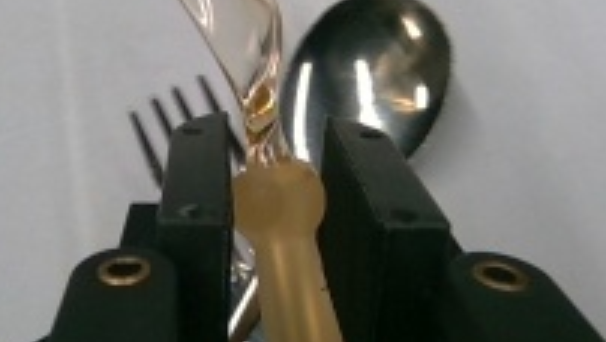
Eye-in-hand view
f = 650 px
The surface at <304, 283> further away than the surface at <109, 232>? no
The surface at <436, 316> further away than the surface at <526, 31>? no
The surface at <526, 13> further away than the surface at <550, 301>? yes
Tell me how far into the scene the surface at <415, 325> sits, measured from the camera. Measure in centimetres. 7.8
